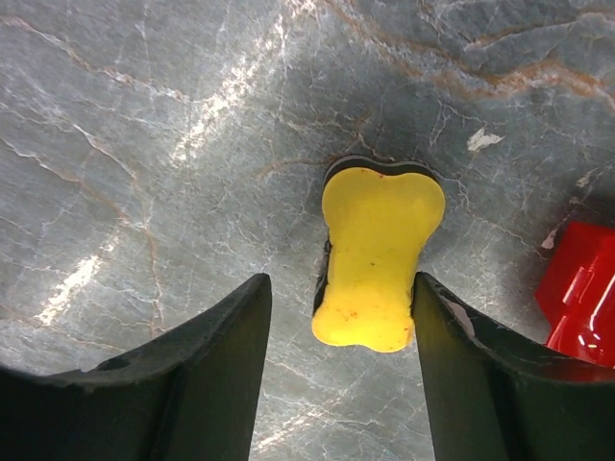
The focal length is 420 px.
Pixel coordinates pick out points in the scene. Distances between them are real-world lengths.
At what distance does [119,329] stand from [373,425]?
0.127 metres

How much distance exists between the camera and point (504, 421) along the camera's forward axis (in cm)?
6.3

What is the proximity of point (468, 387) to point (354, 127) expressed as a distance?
0.280ft

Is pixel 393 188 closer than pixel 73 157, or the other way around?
pixel 393 188

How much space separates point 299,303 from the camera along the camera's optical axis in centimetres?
17.1

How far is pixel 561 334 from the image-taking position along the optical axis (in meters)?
0.133

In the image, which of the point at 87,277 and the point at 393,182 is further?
the point at 87,277

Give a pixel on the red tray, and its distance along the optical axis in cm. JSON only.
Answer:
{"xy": [604, 298], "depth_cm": 12.5}

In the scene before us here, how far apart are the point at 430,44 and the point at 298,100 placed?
4.3 centimetres

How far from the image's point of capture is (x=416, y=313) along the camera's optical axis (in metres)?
0.136

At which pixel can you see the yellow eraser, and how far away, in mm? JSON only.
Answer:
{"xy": [375, 254], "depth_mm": 124}

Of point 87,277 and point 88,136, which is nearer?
point 88,136

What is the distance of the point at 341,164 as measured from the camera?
0.445 ft

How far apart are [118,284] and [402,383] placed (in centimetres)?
13.0

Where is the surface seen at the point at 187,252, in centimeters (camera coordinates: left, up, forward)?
(4.6, -0.8, 16.6)

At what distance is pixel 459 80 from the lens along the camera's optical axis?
0.400 feet

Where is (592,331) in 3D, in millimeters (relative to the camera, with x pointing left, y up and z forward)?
(-96, -34, 130)

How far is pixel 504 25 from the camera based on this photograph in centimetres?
11.3

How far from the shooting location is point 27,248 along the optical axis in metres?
0.175
